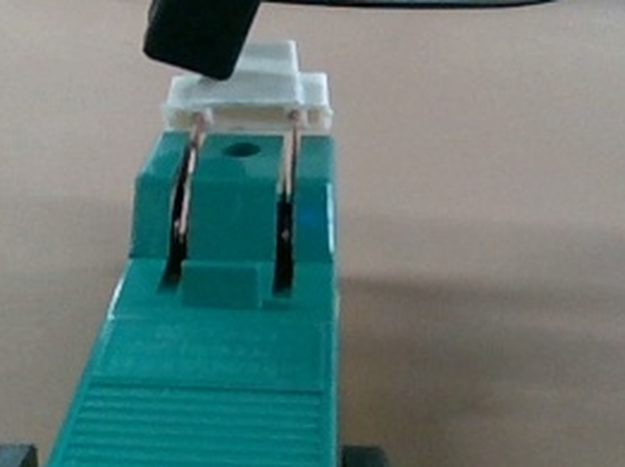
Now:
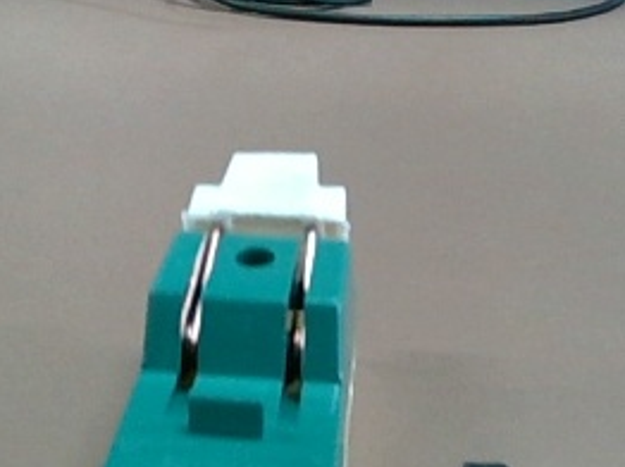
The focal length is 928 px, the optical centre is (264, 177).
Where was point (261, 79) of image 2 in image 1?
hidden
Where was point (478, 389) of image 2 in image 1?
[459, 302]
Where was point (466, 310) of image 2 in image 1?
[442, 237]
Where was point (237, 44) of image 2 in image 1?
hidden
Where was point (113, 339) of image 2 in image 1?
[90, 262]
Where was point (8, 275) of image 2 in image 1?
out of view
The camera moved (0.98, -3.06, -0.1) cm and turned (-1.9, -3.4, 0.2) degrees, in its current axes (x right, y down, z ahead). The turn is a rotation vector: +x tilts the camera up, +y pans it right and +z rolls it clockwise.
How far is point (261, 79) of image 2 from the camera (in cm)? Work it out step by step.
Same point in image 1: hidden, so can't triangulate
Depth ≈ 45.6 cm
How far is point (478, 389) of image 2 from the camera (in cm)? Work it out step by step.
Same point in image 1: (459, 302)
Lens distortion: small
Without the rotation = (459, 302) rotated by (1.9, 3.4, -0.2) degrees = (517, 272)
Disparity in y = 272 − 389 = -117 px
Pixels from centre = 272 − 177 = 95 px
Depth = (focal length × move down − pixels from centre × move ahead) ÷ disparity = (928 × (-3.06) − 95 × (-0.1)) ÷ (-117) = (-2839.68 − (-9.5)) ÷ (-117) = -2830.18 ÷ (-117) = 24.2 cm
